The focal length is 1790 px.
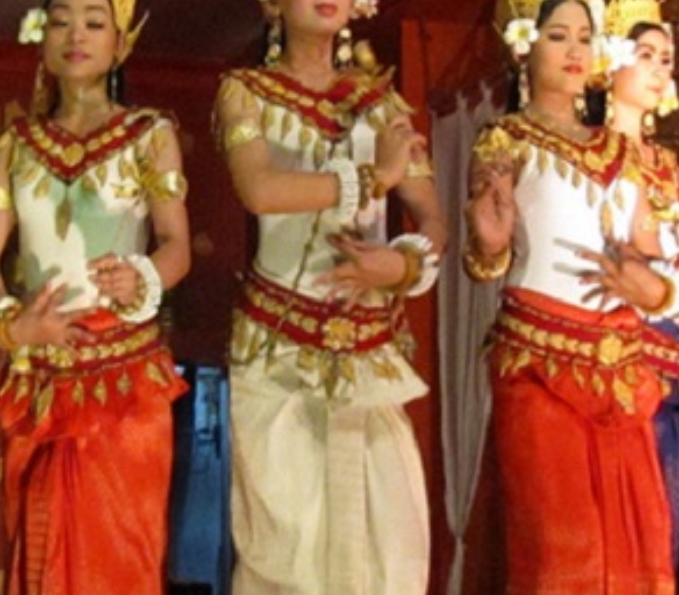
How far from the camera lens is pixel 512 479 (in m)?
3.29

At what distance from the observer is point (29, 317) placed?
297cm

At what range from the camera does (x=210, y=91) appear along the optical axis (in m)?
8.30

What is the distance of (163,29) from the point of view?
304 inches

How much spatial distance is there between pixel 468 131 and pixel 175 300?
2094 mm

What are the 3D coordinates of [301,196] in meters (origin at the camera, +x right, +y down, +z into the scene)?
(-0.06, -0.17, 3.02)

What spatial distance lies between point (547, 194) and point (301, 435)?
2.13ft

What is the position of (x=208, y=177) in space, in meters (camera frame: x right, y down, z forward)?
(-0.60, -0.55, 8.20)

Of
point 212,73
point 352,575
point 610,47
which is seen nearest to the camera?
point 352,575

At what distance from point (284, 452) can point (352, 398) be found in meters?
0.15

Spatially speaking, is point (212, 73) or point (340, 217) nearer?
point (340, 217)

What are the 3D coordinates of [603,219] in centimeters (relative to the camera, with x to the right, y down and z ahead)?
(49, -14, 333)

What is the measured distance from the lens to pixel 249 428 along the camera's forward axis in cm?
312

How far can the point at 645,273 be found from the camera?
3.27m

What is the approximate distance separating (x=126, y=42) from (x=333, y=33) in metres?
0.39

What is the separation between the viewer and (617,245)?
11.0 ft

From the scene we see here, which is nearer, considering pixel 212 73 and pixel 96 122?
pixel 96 122

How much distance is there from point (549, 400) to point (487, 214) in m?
0.36

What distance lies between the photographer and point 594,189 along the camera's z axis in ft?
10.9

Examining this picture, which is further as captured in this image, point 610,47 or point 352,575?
point 610,47

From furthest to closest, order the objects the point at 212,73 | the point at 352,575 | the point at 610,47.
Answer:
the point at 212,73 → the point at 610,47 → the point at 352,575

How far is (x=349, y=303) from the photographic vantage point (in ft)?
10.3

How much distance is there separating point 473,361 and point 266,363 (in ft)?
10.7
